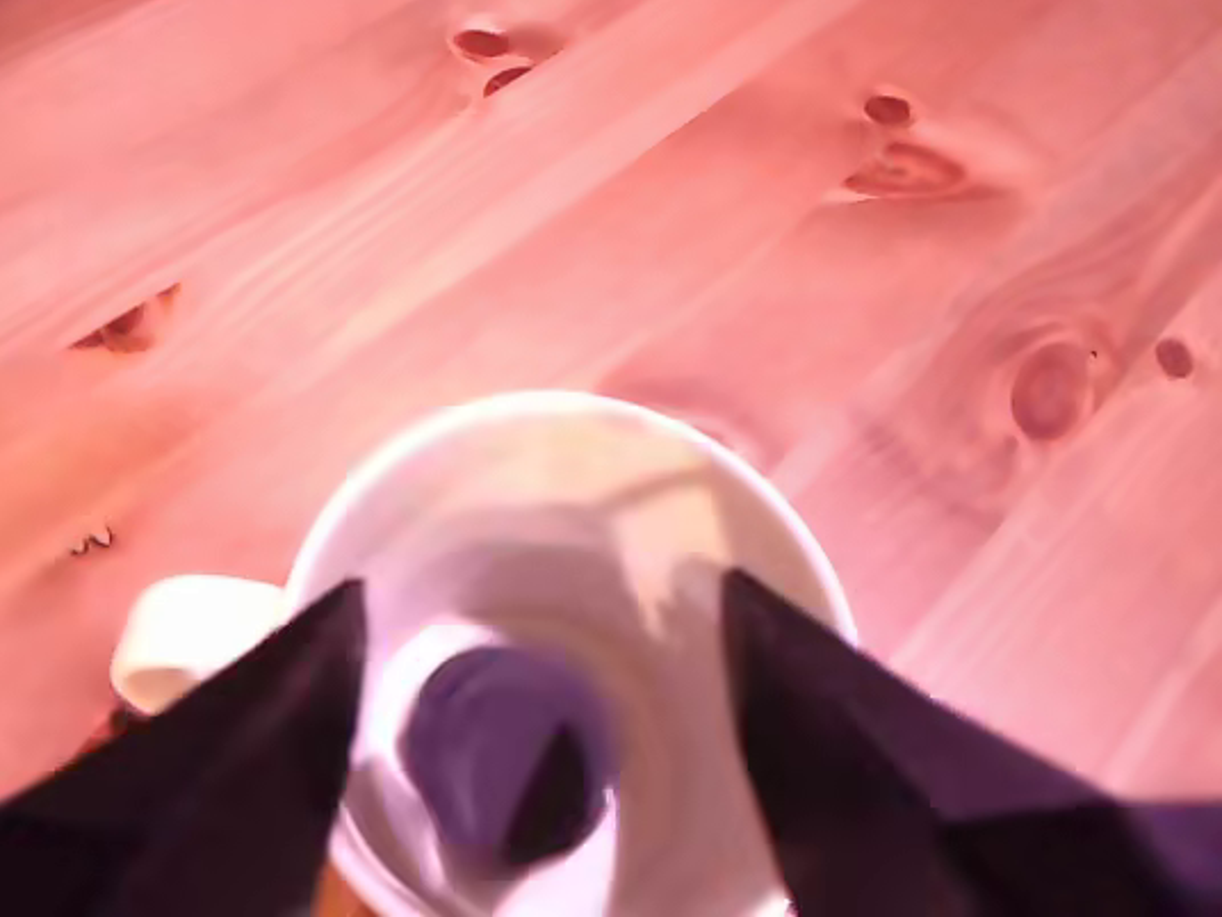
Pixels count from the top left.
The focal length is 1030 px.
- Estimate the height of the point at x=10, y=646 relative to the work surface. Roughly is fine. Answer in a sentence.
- It's 0 inches up.
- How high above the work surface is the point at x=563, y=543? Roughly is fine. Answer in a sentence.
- Its height is 2 inches.
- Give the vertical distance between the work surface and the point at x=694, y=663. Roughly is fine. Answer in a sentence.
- Its height is 2 inches.
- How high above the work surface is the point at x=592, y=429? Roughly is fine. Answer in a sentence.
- It's 3 inches up.
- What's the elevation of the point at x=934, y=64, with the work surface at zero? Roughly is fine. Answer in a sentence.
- Its height is 0 inches.
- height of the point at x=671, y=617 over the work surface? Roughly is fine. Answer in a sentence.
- It's 2 inches up.
